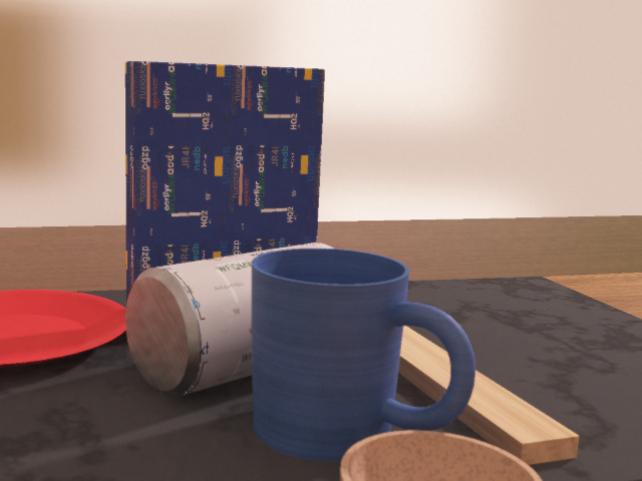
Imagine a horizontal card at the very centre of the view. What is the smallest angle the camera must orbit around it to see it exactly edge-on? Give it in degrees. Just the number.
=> 12
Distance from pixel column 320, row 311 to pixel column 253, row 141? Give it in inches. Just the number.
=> 8
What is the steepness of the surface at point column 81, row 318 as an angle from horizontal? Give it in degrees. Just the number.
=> 22
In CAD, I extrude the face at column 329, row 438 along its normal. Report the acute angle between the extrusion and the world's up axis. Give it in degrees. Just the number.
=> 87
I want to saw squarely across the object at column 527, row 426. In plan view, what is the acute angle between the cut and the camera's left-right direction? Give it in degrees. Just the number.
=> 23
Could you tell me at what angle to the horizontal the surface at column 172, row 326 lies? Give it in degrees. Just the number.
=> 90
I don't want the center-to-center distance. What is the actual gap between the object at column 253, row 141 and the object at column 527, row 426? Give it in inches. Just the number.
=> 2
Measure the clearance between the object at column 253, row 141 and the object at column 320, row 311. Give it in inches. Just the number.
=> 5
